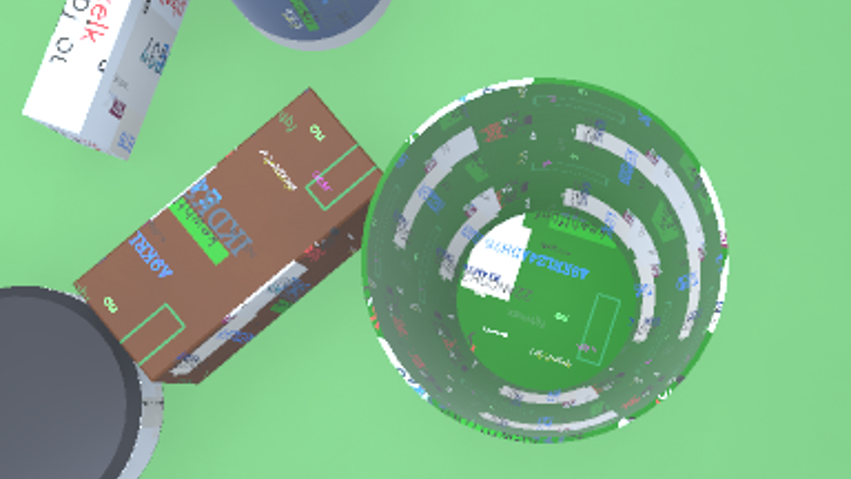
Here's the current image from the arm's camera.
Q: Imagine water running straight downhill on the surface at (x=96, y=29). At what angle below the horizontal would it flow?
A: 0°
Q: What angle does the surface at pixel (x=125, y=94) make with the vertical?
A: 0°
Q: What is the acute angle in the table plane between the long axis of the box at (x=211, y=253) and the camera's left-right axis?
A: 40°
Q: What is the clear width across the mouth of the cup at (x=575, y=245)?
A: 9.2 centimetres
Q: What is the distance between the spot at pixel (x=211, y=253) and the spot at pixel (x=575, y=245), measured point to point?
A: 13.3 centimetres
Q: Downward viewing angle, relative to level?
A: 81°
